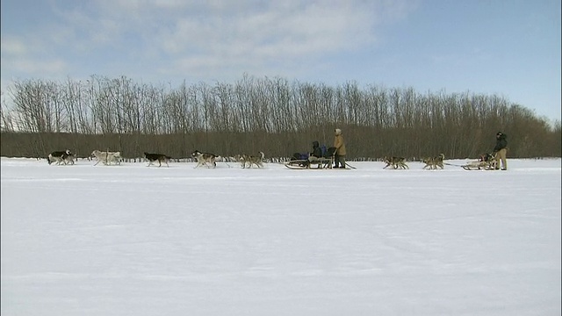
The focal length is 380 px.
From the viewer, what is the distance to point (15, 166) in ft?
34.6

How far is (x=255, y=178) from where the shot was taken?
426 inches

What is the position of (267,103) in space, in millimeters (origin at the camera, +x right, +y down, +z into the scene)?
(-850, -3428, 23750)

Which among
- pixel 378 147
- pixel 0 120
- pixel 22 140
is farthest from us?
pixel 378 147

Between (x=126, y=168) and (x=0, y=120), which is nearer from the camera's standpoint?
(x=0, y=120)

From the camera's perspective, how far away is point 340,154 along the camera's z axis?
15.4m

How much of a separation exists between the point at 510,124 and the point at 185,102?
67.4 feet

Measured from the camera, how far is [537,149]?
68.4ft

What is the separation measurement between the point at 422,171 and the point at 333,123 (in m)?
10.5

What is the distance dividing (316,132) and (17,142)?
15.6 m

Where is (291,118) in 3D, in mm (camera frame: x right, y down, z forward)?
(627, -2425, 23594)

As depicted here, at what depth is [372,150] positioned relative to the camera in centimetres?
2266

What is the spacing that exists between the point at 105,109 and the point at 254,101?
862 centimetres

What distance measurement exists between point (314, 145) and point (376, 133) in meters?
8.92

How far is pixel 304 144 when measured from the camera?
2245 cm

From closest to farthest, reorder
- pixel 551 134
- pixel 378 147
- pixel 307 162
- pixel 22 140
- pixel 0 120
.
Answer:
pixel 0 120, pixel 22 140, pixel 307 162, pixel 551 134, pixel 378 147

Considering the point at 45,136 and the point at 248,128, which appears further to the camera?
the point at 248,128

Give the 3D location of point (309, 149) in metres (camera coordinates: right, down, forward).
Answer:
(1.67, -0.49, 22.23)

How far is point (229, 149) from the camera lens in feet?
70.5

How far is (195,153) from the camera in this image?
17609 millimetres

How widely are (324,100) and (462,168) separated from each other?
10701 mm

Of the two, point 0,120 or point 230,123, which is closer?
point 0,120

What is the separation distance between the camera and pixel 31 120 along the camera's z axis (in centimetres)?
1398
